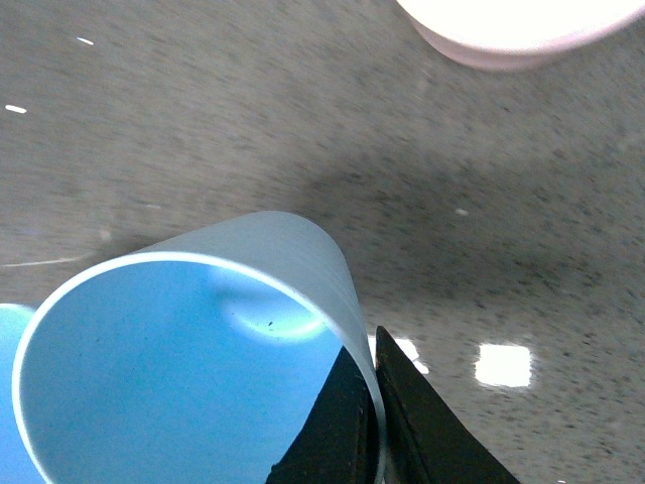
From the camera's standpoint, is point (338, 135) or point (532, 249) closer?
point (532, 249)

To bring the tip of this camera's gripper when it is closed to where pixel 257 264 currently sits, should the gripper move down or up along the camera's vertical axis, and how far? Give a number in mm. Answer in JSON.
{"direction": "up", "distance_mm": 19}

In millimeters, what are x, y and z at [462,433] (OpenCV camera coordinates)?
(23, 30, 65)

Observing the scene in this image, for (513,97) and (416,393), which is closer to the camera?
(416,393)

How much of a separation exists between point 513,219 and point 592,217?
0.105ft

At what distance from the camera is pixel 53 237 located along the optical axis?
10.53 inches

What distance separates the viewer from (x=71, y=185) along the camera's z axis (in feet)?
0.862

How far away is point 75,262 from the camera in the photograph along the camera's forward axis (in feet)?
0.859

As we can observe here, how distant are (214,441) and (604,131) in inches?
7.79

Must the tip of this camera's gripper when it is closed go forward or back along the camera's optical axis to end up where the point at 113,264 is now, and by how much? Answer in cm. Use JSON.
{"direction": "back", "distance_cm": 2.7}

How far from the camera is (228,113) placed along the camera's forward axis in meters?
0.227

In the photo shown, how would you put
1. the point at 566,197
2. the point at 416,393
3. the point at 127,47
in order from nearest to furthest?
the point at 416,393, the point at 566,197, the point at 127,47

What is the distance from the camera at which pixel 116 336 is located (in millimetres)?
112

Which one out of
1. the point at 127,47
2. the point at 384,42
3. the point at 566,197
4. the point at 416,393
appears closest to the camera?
the point at 416,393

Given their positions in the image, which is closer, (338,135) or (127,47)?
(338,135)

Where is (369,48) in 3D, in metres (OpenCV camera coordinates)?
(0.024, -0.101, 0.203)

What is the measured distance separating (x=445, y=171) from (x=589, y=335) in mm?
97

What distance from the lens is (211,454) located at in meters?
0.117

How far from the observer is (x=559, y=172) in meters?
0.179

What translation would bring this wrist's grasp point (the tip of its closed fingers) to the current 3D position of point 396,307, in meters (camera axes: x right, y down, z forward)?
(0.029, 0.007, 0.099)

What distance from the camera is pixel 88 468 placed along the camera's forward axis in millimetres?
94

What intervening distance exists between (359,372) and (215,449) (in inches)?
2.61

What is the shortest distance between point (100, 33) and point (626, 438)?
0.361 m

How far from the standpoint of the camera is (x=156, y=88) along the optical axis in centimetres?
24.2

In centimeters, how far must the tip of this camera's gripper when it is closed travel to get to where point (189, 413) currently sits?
6.4

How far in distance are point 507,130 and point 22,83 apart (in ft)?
1.024

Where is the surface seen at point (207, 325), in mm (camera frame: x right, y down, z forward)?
(-46, 31, 160)
